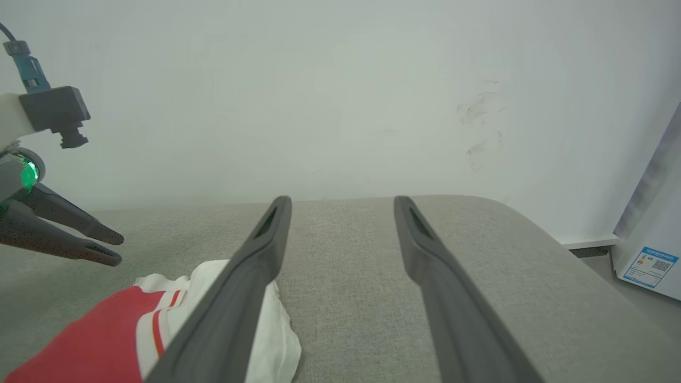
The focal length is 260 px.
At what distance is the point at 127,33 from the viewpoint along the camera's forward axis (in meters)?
0.436

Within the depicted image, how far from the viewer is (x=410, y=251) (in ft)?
0.277

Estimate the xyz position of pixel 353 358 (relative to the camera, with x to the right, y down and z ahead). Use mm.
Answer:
(11, 130, 195)

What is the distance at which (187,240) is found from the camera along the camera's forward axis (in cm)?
32.3

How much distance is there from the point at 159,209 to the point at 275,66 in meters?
0.322

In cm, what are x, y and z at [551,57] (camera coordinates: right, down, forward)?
(44.2, -27.3, 51.7)

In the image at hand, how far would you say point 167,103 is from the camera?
494 millimetres

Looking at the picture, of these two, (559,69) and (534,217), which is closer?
(559,69)

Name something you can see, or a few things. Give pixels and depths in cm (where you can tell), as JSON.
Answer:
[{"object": "label", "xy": [649, 256]}, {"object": "garment", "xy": [106, 335]}, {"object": "white wall", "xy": [340, 96], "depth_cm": 51.8}]

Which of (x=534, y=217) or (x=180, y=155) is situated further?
(x=534, y=217)

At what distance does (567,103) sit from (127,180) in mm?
999

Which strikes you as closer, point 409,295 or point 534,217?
point 409,295

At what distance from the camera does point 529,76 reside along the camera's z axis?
0.533m

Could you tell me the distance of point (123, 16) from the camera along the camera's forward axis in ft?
1.393

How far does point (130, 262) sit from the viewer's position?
0.286 meters

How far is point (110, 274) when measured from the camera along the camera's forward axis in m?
0.267

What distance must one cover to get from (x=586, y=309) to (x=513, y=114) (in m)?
0.459

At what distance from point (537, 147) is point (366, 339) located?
0.647 metres
